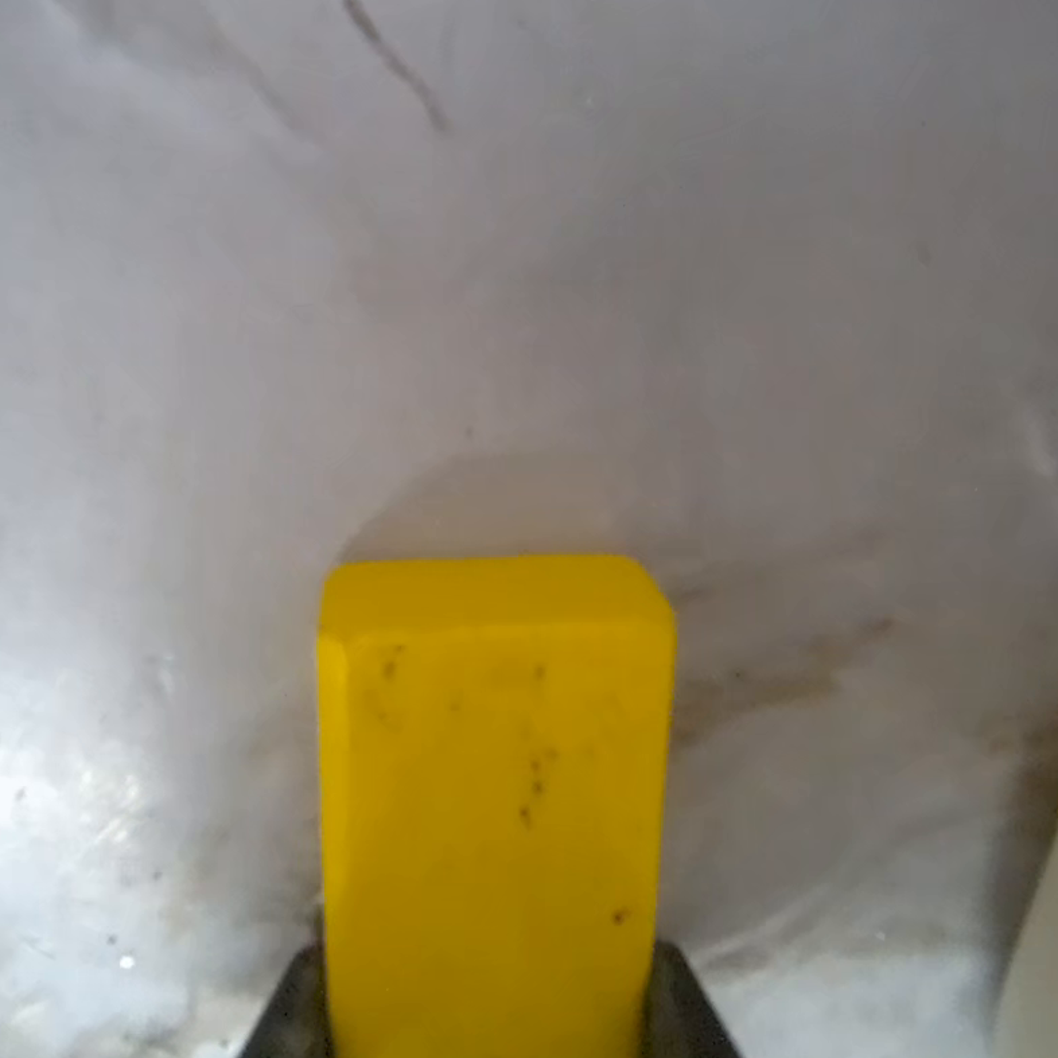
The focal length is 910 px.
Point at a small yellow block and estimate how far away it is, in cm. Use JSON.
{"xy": [494, 672], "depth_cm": 7.3}
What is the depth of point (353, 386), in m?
0.08
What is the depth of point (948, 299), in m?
0.08
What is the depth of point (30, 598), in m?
0.08
